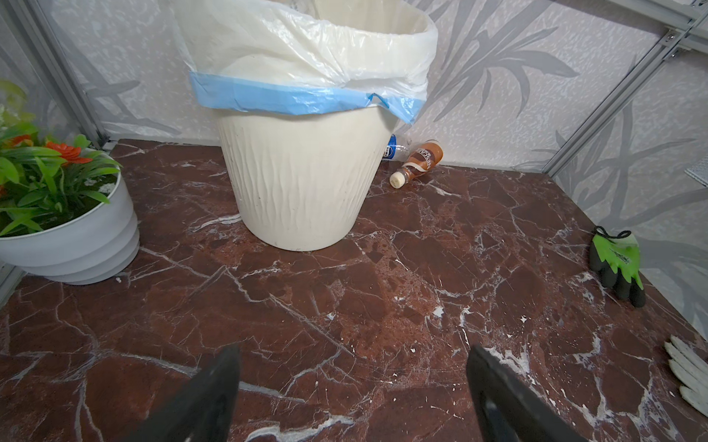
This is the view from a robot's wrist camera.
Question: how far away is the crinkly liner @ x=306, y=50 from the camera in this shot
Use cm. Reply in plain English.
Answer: The camera depth at the crinkly liner @ x=306, y=50 is 18.3 centimeters.

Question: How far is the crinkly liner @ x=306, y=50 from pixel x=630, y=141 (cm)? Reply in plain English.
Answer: The distance from the crinkly liner @ x=306, y=50 to pixel x=630, y=141 is 88.7 centimeters.

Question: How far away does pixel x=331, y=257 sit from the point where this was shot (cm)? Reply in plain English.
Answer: In this image, the depth of pixel x=331, y=257 is roughly 41.4 centimeters.

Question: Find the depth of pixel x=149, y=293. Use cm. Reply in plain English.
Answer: In this image, the depth of pixel x=149, y=293 is roughly 32.1 centimeters.

